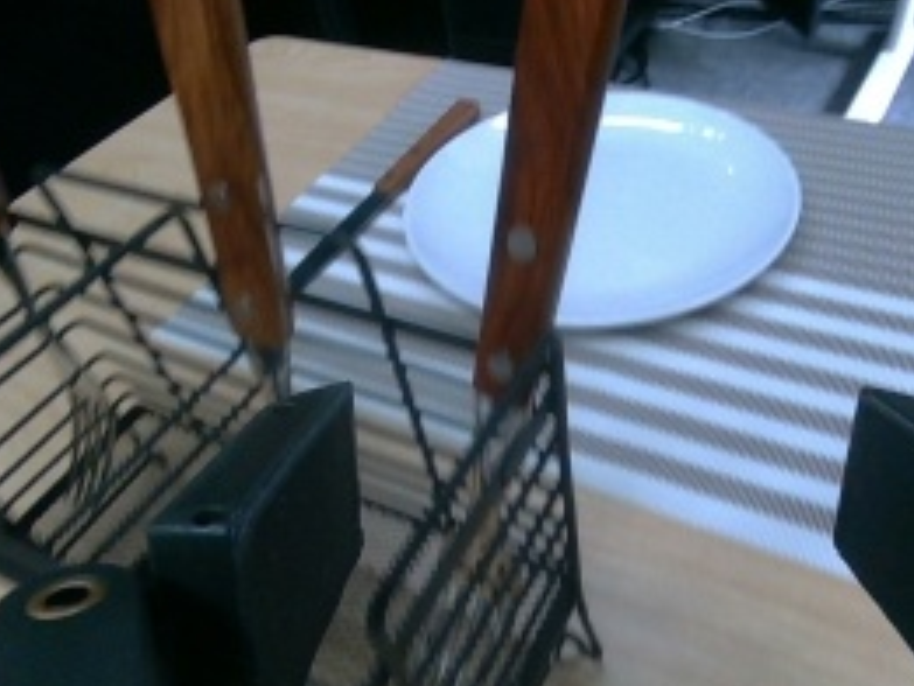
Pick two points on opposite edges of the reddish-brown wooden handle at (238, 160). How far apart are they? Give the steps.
Physical size ≈ 1.4 cm
Endpoints: (197, 170), (265, 154)
Size in the image = √((265 − 197)² + (170 − 154)²) = 70 px
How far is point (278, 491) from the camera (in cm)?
7.5
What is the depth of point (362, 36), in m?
1.51
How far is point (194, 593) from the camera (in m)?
0.07
